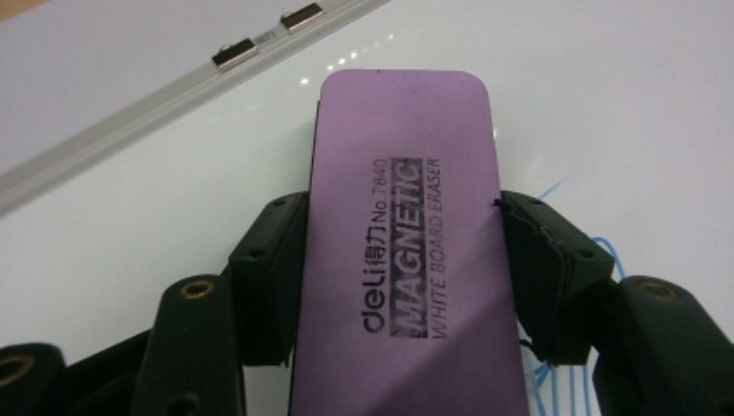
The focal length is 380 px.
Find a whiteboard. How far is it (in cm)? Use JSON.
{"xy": [605, 73], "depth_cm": 14.8}
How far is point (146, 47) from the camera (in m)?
0.178
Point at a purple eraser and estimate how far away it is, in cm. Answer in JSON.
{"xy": [409, 347], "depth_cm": 7.7}
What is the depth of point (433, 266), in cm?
8.3
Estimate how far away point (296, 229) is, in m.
0.080
